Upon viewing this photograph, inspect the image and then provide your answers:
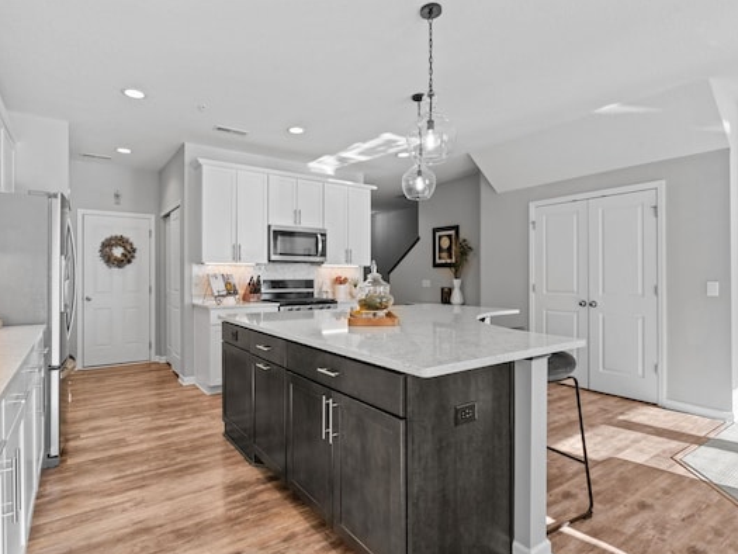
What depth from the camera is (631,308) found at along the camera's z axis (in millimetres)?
4399

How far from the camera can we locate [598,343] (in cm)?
465

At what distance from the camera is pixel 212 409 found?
387 cm

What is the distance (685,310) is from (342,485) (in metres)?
3.76

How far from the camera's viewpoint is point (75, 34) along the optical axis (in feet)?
8.45

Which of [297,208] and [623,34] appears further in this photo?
[297,208]

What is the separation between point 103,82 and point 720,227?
5.23 m

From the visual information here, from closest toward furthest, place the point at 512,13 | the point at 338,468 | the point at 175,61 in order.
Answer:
the point at 338,468 → the point at 512,13 → the point at 175,61

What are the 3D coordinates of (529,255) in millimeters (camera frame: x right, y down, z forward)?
(1908, -262, 5270)

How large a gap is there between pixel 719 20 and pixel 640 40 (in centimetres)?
38

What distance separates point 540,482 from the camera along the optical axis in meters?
1.85

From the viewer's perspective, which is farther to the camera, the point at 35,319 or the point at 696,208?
the point at 696,208

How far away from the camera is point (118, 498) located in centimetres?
233

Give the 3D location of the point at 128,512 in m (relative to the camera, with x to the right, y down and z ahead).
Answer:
(-1.26, 1.23, 2.20)

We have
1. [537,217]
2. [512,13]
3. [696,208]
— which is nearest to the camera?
[512,13]

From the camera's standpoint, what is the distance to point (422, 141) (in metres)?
2.90

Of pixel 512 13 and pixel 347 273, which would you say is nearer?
pixel 512 13

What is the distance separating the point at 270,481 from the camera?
8.34ft

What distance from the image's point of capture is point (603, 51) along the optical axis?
2.96m

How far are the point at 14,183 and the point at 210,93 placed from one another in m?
2.10

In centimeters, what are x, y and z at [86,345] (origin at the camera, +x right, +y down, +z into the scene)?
(-367, 89, 541)

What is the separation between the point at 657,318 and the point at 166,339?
18.9 feet

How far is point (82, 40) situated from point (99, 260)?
3631mm
